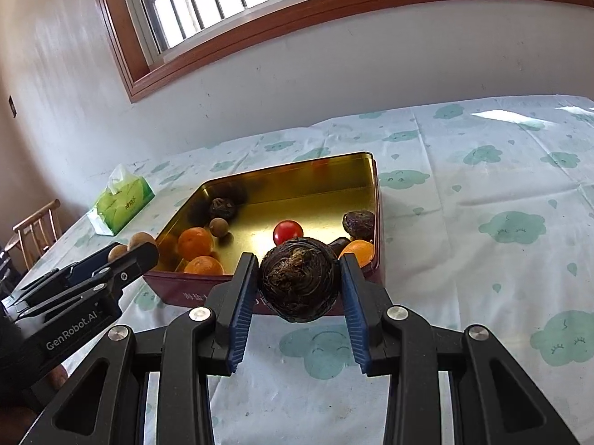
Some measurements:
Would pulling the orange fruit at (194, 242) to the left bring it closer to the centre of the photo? No.
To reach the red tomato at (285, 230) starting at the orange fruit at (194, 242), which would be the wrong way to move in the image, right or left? Left.
